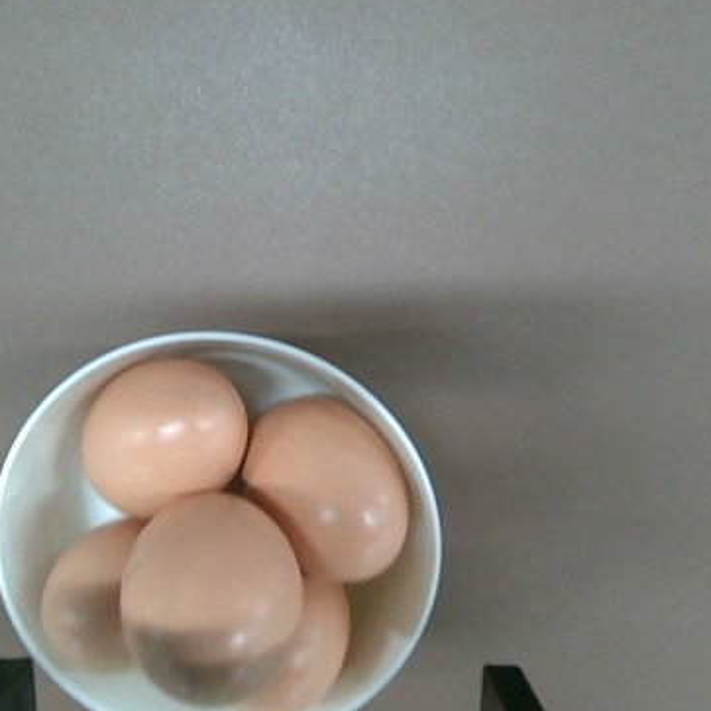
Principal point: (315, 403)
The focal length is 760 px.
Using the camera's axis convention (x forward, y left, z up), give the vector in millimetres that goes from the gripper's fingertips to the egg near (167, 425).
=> (30, 27, 54)
